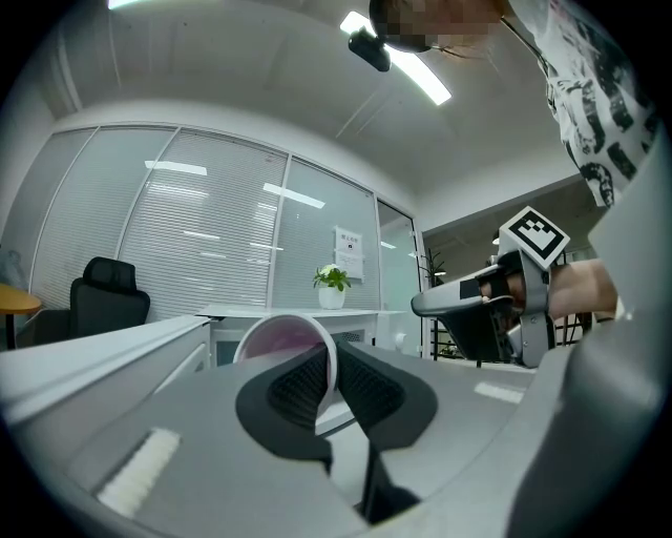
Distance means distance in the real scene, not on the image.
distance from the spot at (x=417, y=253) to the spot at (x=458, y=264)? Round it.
approx 104 cm

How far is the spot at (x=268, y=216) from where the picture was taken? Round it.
Somewhere near 112 cm.

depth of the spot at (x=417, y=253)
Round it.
It's about 229 cm away.

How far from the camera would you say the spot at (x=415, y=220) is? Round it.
Maybe 242 cm.

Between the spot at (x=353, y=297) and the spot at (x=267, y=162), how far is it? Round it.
145 cm

